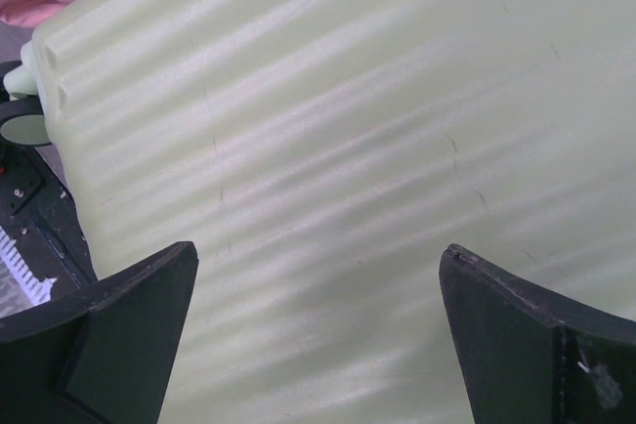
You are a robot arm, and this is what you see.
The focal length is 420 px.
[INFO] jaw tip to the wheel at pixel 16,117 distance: 291 mm
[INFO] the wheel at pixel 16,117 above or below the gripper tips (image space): above
